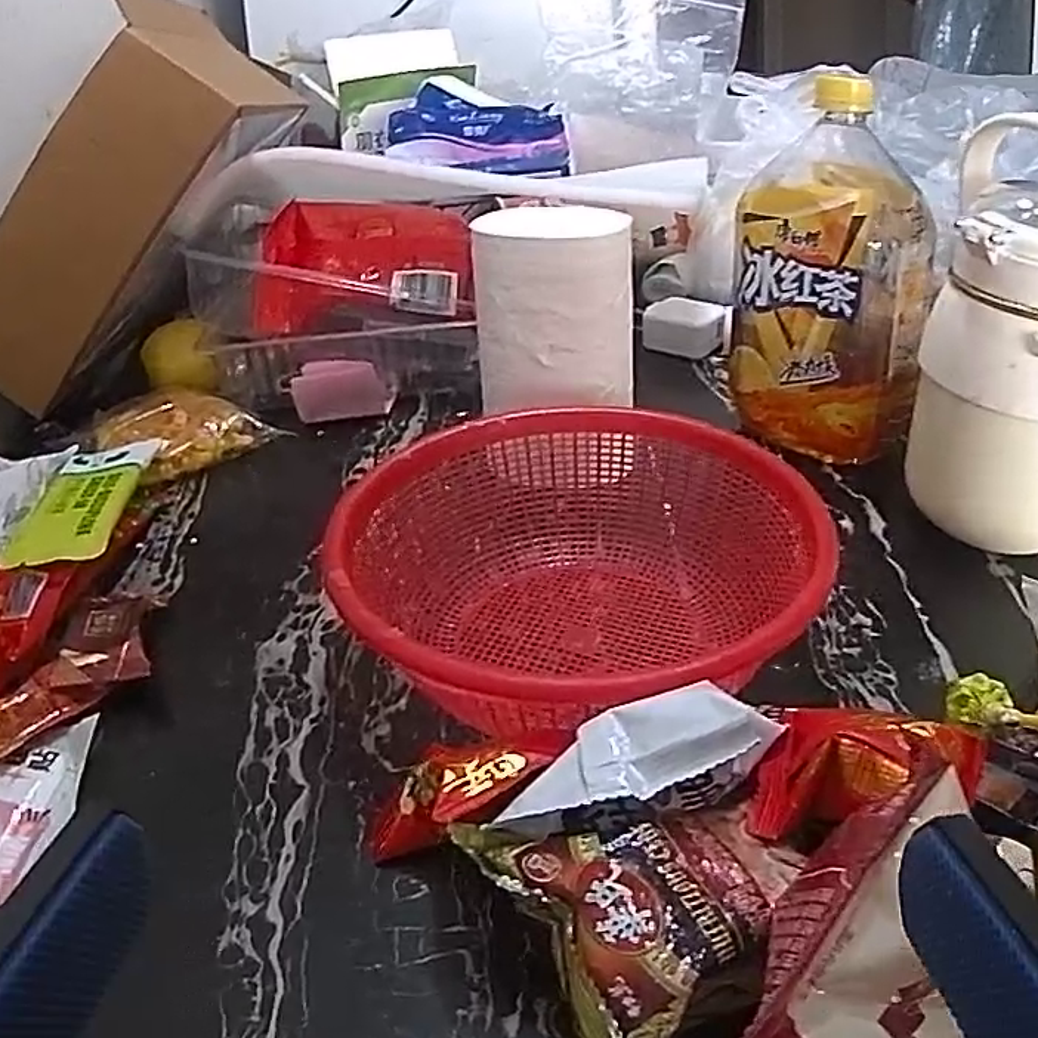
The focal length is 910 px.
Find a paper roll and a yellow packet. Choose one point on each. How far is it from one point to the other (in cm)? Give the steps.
Paper roll: at (549, 271), depth ~ 38.6 cm
Yellow packet: at (73, 524), depth ~ 36.8 cm
Offset in the image plane ~ 23.7 cm
Depth offset = 38.6 - 36.8 = 1.8 cm
Straight-line distance = sqrt(offset in the image plane**2 + depth offset**2) = sqrt(23.7**2 + 1.8**2) = 23.8 cm
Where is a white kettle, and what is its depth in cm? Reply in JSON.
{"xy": [1025, 330], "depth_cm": 31.8}
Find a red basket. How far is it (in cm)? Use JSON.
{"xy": [558, 564], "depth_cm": 38.9}
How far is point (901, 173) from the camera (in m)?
0.390
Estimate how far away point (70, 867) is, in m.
0.087
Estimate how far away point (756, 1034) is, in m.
0.150
